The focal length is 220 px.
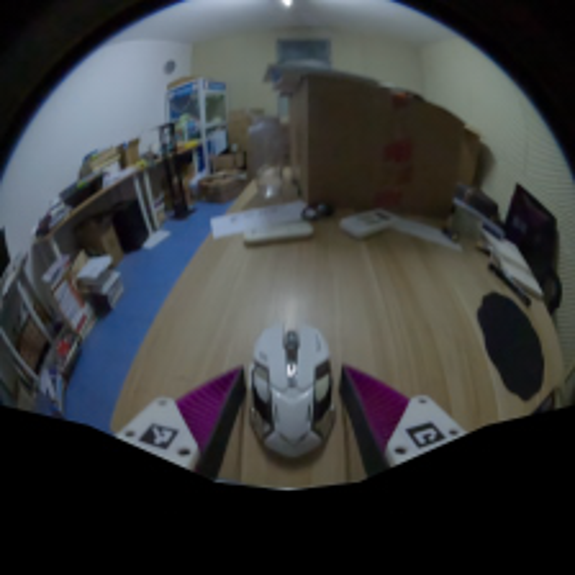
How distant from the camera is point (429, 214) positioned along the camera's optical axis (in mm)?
483

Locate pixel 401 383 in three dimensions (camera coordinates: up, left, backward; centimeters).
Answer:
(-9.4, -11.1, -18.4)

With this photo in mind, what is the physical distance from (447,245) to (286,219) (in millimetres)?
349

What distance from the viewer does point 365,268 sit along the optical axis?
1.045ft

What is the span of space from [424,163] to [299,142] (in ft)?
1.018

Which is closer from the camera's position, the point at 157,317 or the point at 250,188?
the point at 157,317

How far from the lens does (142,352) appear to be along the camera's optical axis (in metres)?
0.213

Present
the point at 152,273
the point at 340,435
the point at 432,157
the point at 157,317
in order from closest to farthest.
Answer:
the point at 340,435
the point at 157,317
the point at 432,157
the point at 152,273

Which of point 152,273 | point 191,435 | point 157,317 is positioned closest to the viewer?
point 191,435

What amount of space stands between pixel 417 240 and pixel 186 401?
0.449m

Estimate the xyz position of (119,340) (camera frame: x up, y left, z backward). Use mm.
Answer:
(-321, 1017, -1036)

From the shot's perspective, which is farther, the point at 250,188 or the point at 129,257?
the point at 129,257

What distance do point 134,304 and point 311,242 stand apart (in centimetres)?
141.8

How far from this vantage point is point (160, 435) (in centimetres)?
7.0

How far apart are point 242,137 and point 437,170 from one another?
9.940 ft

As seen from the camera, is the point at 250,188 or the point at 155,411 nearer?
the point at 155,411

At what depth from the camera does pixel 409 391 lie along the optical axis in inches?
6.94

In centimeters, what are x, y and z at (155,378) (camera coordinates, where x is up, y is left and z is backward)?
(-9.6, 13.9, -19.0)

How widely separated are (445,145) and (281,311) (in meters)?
0.540

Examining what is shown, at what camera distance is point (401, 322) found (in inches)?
9.50

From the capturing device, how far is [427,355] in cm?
20.3

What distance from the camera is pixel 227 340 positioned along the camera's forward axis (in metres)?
0.230

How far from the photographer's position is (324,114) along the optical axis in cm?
33.6
